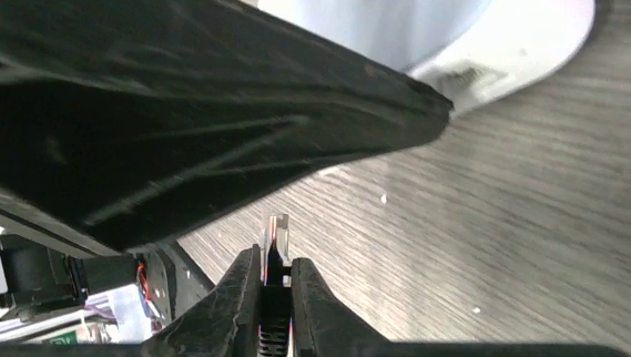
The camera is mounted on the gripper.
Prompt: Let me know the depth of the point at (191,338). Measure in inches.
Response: 3.1 inches.

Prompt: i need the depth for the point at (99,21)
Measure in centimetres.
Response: 5.0 centimetres.

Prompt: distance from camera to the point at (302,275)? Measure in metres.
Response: That's 0.118 metres.

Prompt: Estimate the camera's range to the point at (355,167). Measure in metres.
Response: That's 0.186 metres.

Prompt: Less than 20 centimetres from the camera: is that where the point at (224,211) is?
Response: Yep

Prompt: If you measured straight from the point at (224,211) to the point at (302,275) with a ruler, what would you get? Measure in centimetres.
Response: ~2.6 centimetres

